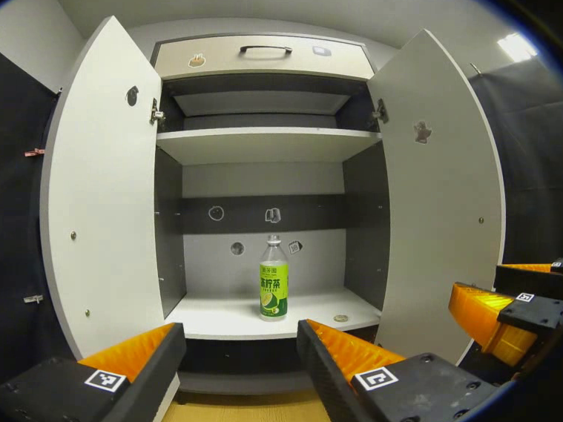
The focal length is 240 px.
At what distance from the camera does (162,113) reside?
0.40m

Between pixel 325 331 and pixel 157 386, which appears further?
pixel 325 331

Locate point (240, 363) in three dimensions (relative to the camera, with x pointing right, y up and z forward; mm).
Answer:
(-90, -475, 521)

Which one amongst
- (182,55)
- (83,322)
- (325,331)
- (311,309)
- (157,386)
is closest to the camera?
(157,386)

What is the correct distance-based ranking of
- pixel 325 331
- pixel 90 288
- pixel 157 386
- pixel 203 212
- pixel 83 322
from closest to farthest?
pixel 157 386 < pixel 325 331 < pixel 83 322 < pixel 90 288 < pixel 203 212

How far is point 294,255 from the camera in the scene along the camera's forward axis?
26.85 inches

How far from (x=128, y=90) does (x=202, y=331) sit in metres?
0.52

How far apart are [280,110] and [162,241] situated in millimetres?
526

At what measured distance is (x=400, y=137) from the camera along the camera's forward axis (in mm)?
391

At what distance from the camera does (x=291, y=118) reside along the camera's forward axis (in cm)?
69.0

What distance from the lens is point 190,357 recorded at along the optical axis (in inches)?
20.20

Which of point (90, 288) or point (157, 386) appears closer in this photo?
point (157, 386)

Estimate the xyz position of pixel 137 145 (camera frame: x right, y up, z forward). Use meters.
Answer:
(-0.230, 0.125, 0.322)

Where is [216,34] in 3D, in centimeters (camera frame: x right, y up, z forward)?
(-12.9, 49.5, 41.2)

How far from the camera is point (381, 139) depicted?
0.47 meters

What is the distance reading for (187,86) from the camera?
0.45 meters

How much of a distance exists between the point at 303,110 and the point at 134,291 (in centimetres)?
66.7

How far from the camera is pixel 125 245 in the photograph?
0.28 metres

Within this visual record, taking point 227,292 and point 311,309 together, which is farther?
point 227,292

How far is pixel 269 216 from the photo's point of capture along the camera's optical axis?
674 mm

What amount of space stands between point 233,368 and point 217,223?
18.43 inches

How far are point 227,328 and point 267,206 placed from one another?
38.9cm

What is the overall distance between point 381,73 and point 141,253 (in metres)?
0.61
